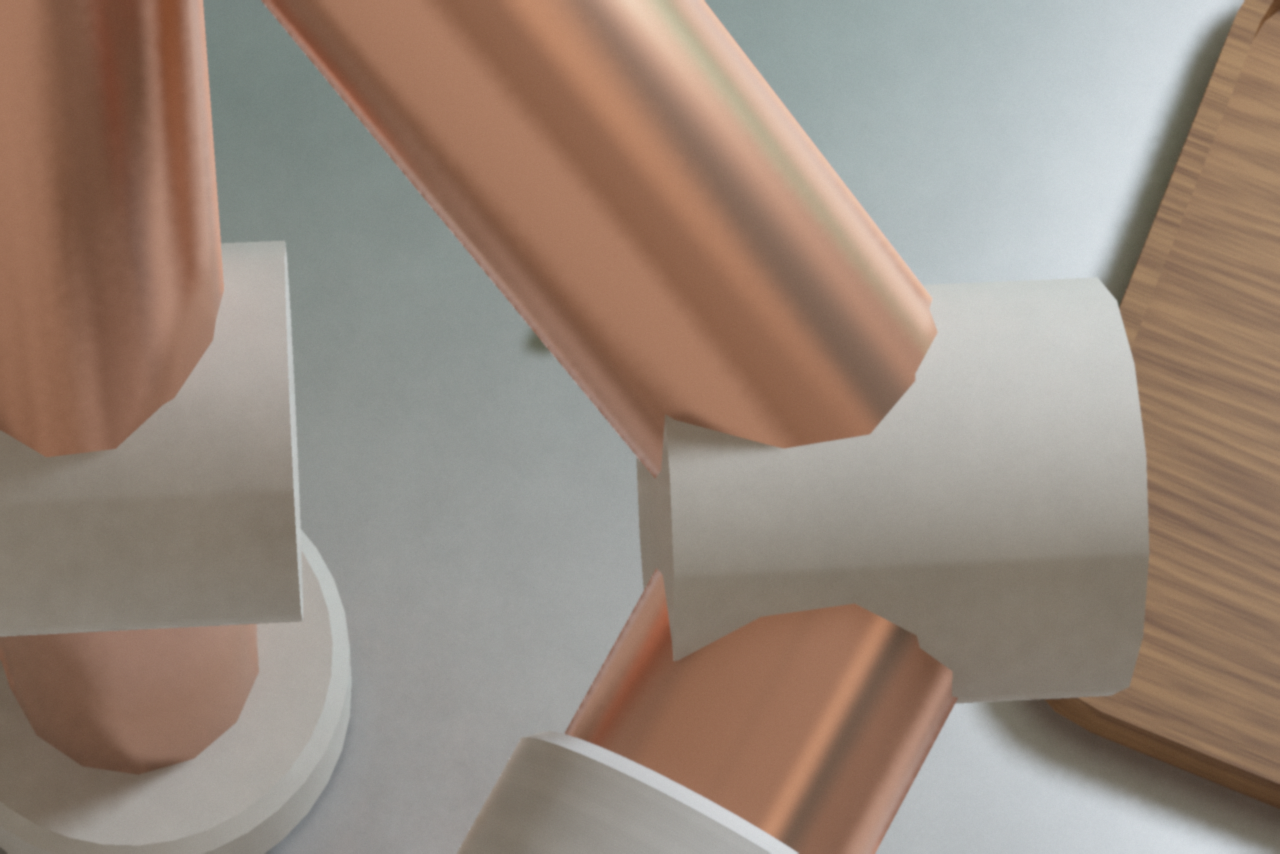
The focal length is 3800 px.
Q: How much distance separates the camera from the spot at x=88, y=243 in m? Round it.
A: Approximately 0.71 meters.
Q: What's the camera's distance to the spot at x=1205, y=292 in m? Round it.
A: Approximately 1.00 meters.
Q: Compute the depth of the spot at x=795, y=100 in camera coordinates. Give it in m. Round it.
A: Approximately 1.02 meters.
